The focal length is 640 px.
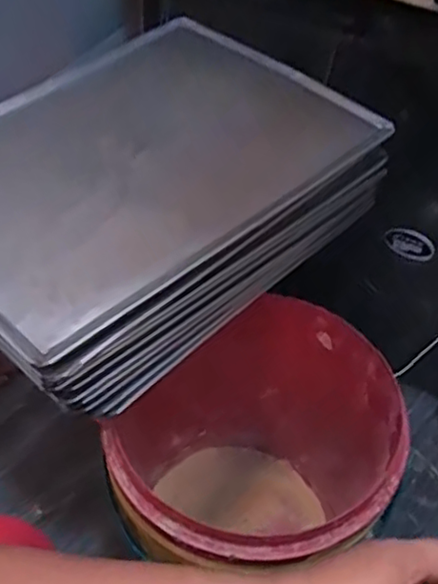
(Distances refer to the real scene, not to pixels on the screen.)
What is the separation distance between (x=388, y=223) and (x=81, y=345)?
0.518 meters

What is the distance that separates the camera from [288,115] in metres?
0.687

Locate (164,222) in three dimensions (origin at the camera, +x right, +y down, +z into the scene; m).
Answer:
(-0.051, -0.060, 0.605)

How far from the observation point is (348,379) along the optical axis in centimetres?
71.1

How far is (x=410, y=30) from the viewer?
763 millimetres

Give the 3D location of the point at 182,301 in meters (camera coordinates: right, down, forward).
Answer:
(-0.033, 0.011, 0.572)

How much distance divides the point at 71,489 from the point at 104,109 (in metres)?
0.536

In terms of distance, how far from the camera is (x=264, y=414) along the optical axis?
2.717 feet

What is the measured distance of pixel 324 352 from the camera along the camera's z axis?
0.717 m

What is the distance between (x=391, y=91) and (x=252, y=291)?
313 millimetres

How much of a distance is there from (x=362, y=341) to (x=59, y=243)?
311mm

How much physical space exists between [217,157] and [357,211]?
0.190m

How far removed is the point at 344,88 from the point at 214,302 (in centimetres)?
35.9

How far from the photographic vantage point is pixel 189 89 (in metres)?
0.709

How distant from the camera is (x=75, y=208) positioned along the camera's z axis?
1.948ft

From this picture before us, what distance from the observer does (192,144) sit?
2.234 ft

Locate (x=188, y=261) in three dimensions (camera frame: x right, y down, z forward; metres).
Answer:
(-0.027, -0.023, 0.563)

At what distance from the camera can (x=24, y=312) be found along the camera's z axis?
52.0cm
